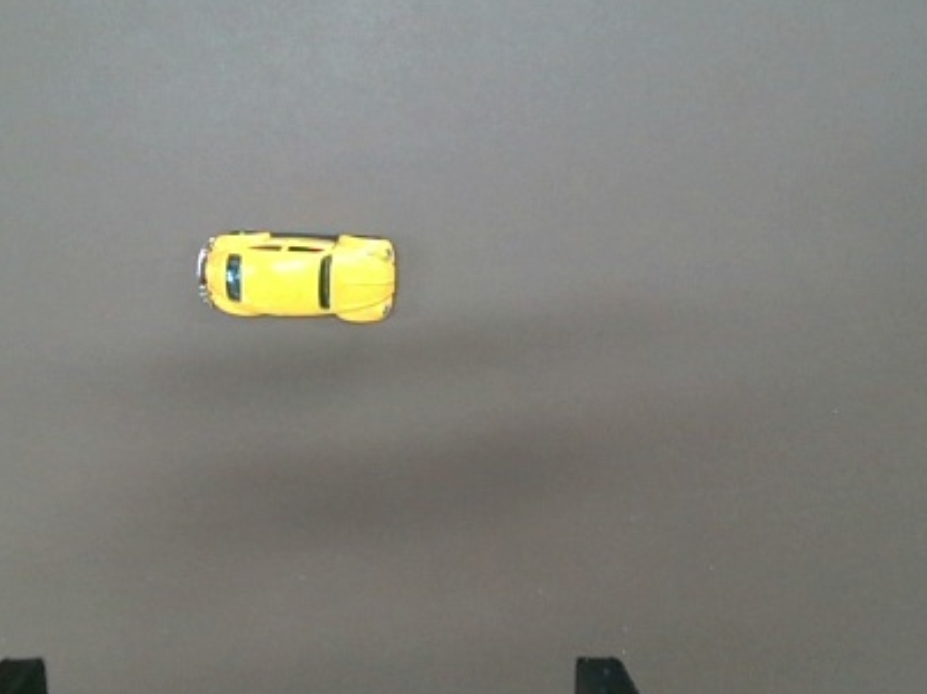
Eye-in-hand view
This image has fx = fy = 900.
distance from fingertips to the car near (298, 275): 33 centimetres
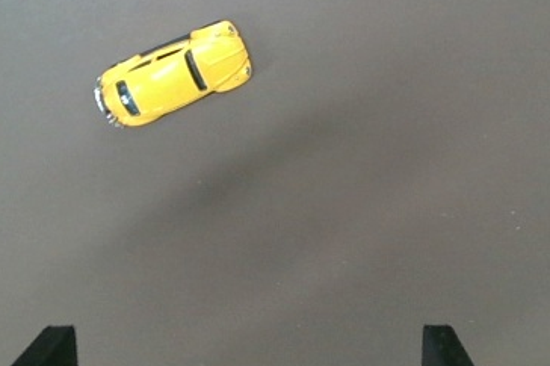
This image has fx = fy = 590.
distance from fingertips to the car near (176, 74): 25 centimetres
